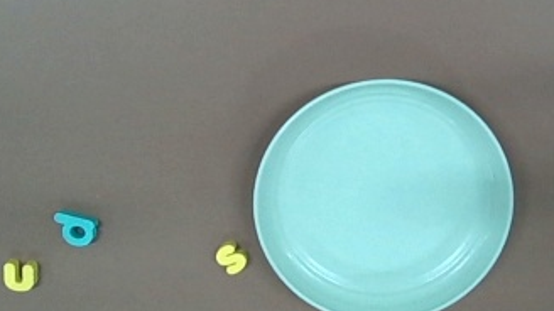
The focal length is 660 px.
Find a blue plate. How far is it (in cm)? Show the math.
Location: (384, 190)
Edges: (254, 201), (512, 201)
Size in the image = 512 - 254 = 258 px
True size ≈ 19.8 cm
Distance = focal length * true size / size in the image = 660 * 19.8 / 258 = 50.7 cm
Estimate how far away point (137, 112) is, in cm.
49.6
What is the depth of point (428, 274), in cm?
52.4
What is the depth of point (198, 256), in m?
0.525
